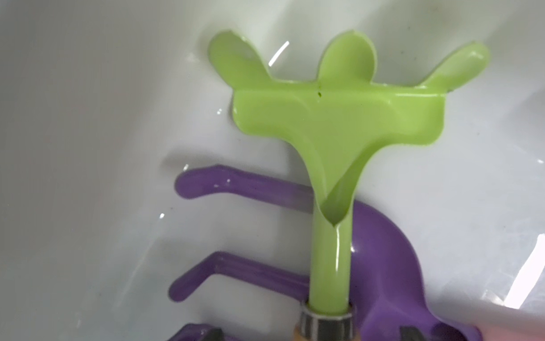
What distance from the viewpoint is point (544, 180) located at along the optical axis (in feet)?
0.286

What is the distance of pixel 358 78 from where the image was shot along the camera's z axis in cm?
8.7

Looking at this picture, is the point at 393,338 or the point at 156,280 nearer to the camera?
the point at 393,338

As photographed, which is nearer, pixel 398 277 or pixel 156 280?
pixel 398 277

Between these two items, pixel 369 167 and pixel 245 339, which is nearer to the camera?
pixel 369 167

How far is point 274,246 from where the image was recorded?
0.372ft

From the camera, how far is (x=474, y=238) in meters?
0.096

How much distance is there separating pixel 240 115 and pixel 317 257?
0.047 metres

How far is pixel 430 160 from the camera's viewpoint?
0.095 m

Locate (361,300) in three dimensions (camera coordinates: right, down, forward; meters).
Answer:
(0.032, 0.043, 0.102)

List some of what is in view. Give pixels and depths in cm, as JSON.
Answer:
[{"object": "green hand rake", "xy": [330, 120], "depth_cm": 9.0}]

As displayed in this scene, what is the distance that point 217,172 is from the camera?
10.9 centimetres

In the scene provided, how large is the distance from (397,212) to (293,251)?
0.040 meters

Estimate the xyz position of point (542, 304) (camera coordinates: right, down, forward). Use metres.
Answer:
(0.095, 0.044, 0.093)

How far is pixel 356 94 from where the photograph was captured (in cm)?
8.7

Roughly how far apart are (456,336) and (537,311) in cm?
3.0

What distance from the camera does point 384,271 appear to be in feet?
0.329
